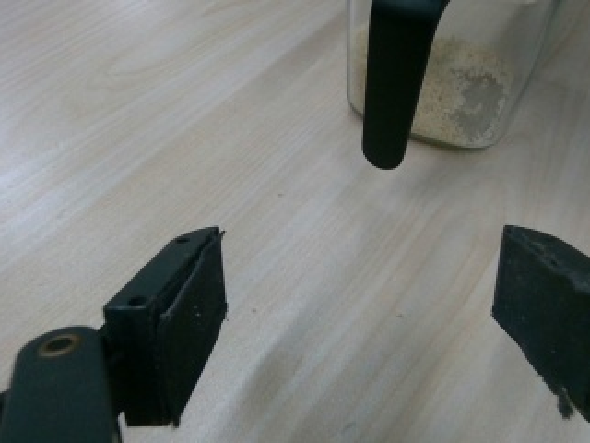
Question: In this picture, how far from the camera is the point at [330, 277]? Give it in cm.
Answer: 14.1 centimeters

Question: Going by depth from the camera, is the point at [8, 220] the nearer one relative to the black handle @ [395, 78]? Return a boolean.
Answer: false

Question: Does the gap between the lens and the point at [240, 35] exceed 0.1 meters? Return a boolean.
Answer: true

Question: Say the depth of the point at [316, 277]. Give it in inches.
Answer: 5.6 inches

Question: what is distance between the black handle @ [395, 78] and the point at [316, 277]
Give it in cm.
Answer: 7.1 centimeters

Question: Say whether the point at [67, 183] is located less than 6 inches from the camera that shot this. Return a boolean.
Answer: false

